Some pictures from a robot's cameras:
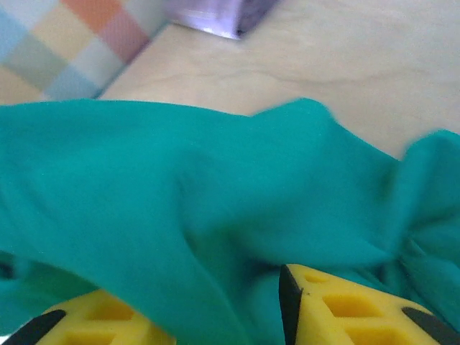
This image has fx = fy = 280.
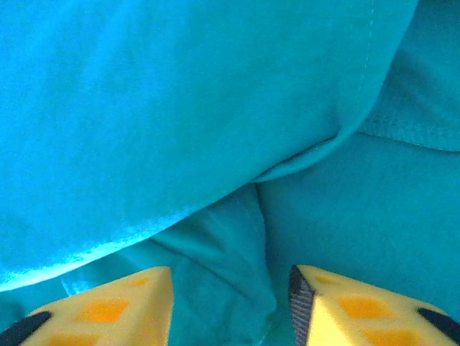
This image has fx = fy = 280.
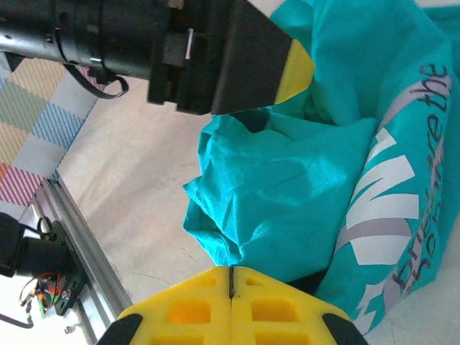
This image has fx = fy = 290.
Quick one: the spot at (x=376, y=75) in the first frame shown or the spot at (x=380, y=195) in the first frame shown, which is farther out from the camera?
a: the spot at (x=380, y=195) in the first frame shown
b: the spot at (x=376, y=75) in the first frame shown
b
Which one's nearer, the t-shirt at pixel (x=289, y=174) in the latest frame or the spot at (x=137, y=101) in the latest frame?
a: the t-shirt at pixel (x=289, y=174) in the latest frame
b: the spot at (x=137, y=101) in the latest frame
a
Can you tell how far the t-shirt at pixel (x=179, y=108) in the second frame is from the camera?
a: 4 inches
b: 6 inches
a
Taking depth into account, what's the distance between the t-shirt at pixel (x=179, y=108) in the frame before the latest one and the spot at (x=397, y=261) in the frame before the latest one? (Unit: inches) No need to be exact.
3 inches
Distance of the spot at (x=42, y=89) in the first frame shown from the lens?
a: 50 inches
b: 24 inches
b
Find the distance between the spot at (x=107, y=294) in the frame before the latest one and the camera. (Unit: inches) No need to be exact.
3 inches
